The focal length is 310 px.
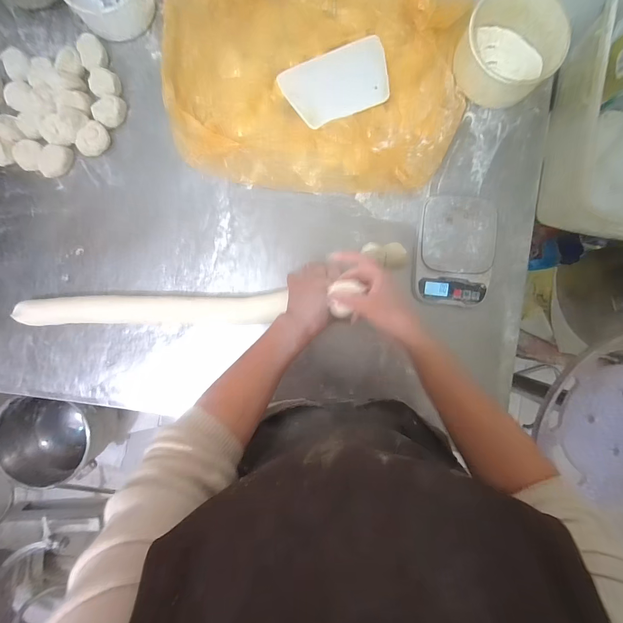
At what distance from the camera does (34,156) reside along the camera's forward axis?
0.540m

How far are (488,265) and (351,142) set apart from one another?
1.030ft

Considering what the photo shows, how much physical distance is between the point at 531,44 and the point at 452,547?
0.770 m

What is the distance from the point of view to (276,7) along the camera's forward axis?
53.3 centimetres

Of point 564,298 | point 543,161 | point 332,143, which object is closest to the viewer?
point 332,143

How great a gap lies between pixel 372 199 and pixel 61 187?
55.1 centimetres

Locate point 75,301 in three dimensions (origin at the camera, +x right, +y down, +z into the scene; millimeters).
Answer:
(-401, -17, 530)

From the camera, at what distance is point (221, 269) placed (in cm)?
55.3

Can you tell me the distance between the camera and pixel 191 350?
571 mm

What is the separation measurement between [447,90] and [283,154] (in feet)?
0.970

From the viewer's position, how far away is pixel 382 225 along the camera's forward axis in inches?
22.22

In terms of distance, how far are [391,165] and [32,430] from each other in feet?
4.638

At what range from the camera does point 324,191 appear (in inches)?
22.07

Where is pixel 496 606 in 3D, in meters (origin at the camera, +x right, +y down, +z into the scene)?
(0.099, 0.158, 0.167)

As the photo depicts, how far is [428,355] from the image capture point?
0.376m

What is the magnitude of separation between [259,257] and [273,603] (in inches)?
18.55

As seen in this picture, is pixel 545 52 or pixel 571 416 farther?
pixel 571 416

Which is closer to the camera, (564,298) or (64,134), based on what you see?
(64,134)

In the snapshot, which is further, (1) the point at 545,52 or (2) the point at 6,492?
(2) the point at 6,492

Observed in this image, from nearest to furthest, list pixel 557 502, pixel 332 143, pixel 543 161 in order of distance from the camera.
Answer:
pixel 557 502, pixel 332 143, pixel 543 161

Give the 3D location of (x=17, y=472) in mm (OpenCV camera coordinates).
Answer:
(-1039, 568, 1104)

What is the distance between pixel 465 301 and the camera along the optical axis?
0.550 metres

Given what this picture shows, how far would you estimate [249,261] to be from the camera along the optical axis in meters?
0.555
